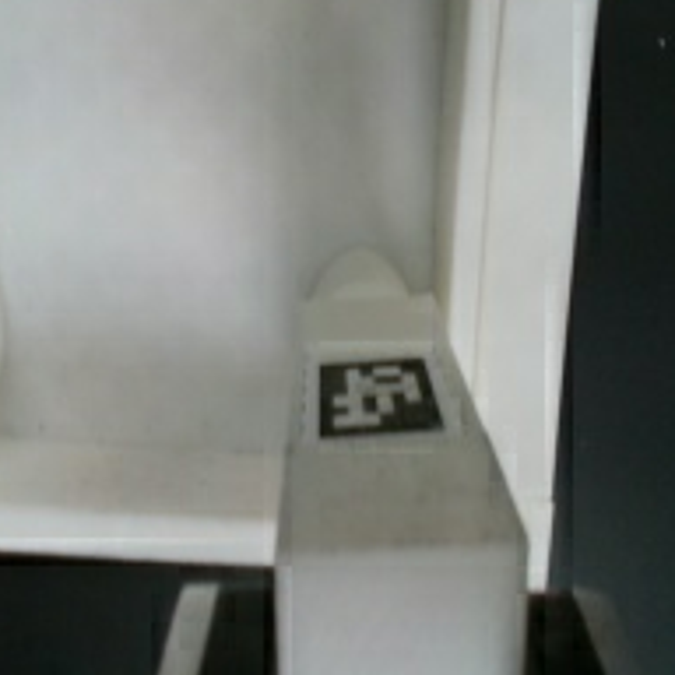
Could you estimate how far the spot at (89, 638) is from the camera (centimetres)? About 17.3 centimetres.
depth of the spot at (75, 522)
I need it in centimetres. About 14.6 centimetres.
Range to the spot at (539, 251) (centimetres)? About 12.4 centimetres.
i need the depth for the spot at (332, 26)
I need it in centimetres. About 14.5 centimetres.
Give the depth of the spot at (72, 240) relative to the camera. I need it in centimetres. About 15.4 centimetres.
